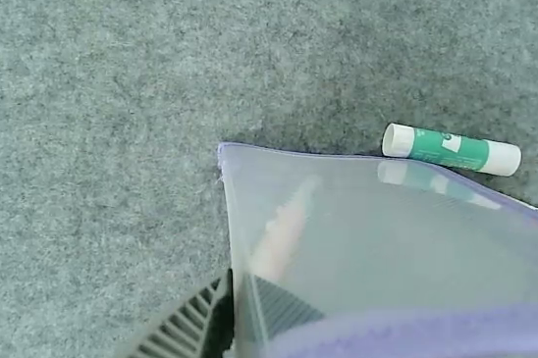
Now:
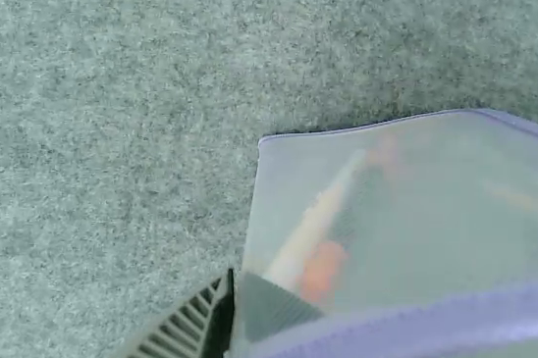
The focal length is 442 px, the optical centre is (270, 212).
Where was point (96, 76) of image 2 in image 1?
[36, 94]
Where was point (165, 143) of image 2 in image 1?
[110, 156]
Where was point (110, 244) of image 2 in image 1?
[63, 261]
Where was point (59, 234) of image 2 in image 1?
[10, 256]
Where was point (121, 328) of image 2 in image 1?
[80, 344]
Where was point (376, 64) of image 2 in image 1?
[316, 62]
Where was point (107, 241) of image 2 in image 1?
[59, 259]
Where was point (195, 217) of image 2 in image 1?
[147, 227]
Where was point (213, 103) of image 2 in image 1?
[156, 113]
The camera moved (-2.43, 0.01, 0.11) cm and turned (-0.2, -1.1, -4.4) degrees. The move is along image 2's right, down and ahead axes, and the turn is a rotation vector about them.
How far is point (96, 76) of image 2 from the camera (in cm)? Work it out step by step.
Same point in image 1: (36, 94)
Lens distortion: small
Without the rotation = (36, 94) rotated by (0.2, 1.1, 4.4) degrees = (56, 76)
Parallax in x = 56 - 96 = -40 px
Pixels from centre = 56 - 270 = -214 px
Depth = (focal length × move right - pixels from centre × move ahead) / parallax = (442 × (-2.43) - (-214) × 0.11) / (-40) = (-1074.06 - (-23.54)) / (-40) = -1050.52 / (-40) = 26.3 cm
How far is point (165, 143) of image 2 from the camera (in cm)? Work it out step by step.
Same point in image 1: (110, 156)
Lens distortion: small
Without the rotation = (110, 156) rotated by (0.2, 1.1, 4.4) degrees = (124, 143)
Parallax in x = 124 - 165 = -41 px
Pixels from centre = 124 - 270 = -146 px
Depth = (focal length × move right - pixels from centre × move ahead) / parallax = (442 × (-2.43) - (-146) × 0.11) / (-41) = (-1074.06 - (-16.06)) / (-41) = -1058 / (-41) = 25.8 cm
